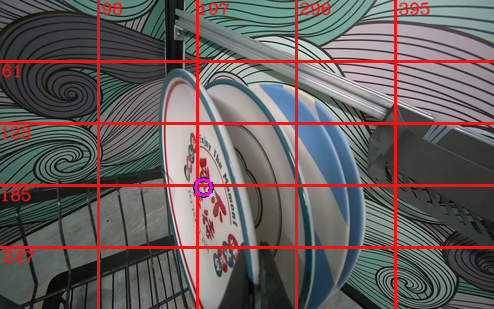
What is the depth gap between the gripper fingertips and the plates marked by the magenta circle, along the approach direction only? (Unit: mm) 74
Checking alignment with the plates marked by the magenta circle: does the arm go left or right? left
